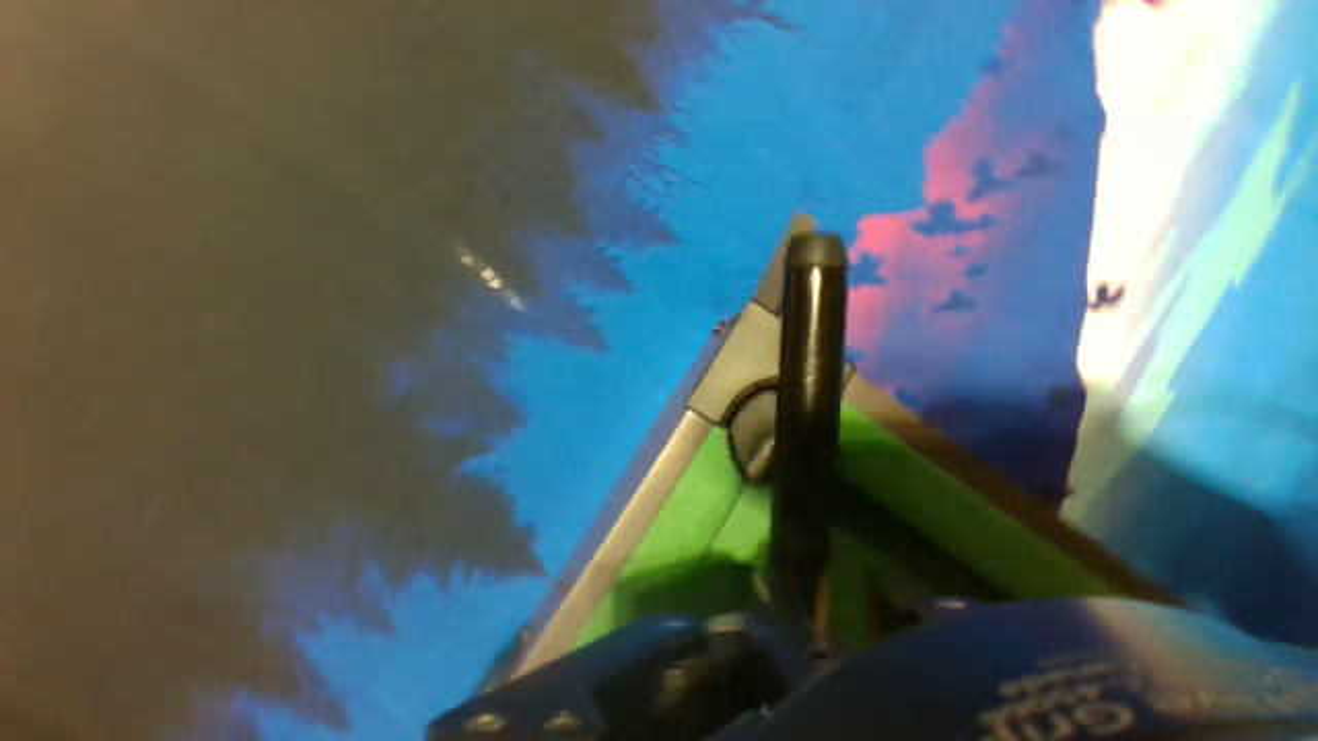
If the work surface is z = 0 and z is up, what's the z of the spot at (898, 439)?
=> It's 0.073 meters up.
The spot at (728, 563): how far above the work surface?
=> Its height is 0.063 meters.
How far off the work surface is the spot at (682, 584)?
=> It's 0.068 meters up.
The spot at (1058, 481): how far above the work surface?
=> It's 0.000 meters up.
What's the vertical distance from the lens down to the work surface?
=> It's 0.348 meters up.
